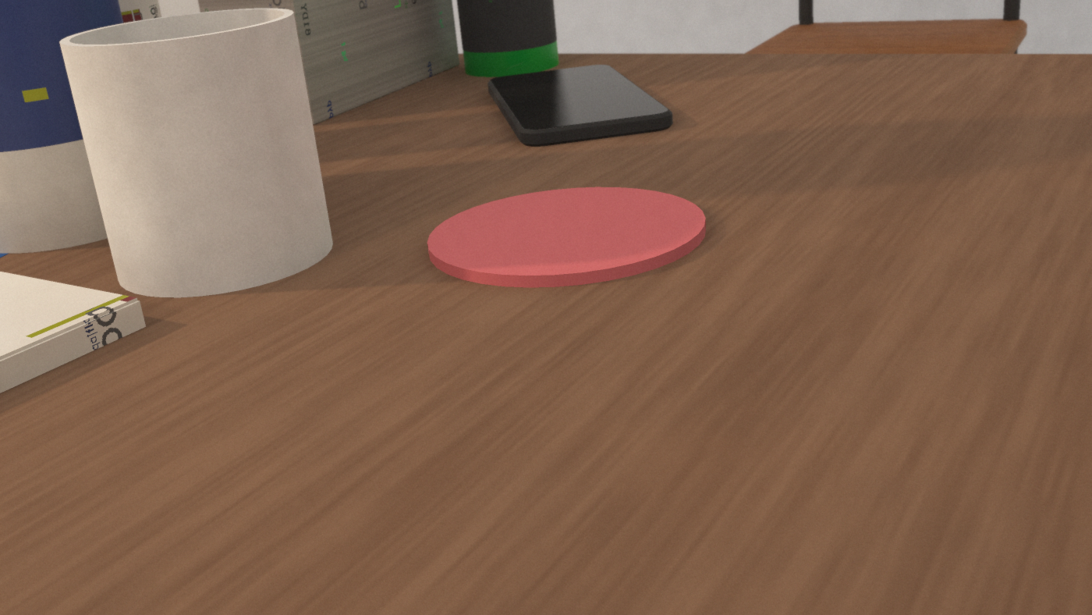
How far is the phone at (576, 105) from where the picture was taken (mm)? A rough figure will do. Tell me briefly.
Maybe 565 millimetres.
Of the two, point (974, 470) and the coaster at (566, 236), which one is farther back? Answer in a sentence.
The coaster at (566, 236), it's more distant.
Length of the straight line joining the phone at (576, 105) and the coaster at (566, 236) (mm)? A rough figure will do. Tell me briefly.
Roughly 194 millimetres.
